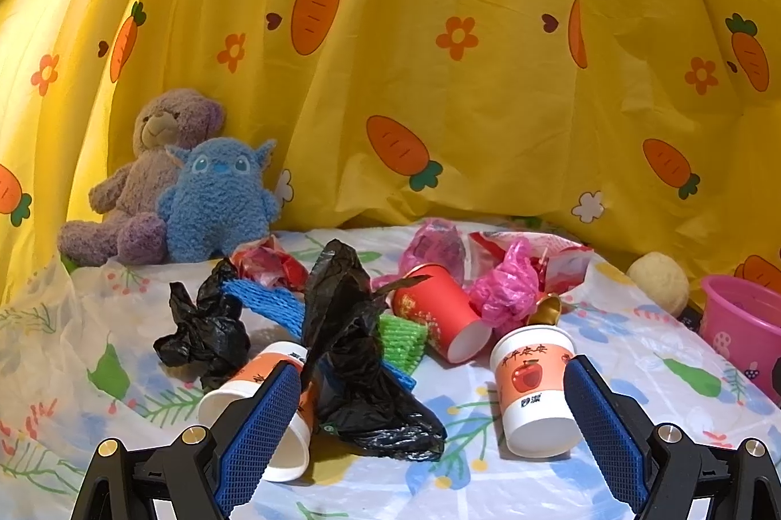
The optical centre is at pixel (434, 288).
Where in 3D space is the purple teddy bear, relative to the camera? Use the camera axes x right, y down, z forward and give the answer in inches.
(-19.5, -6.5, 17.1)
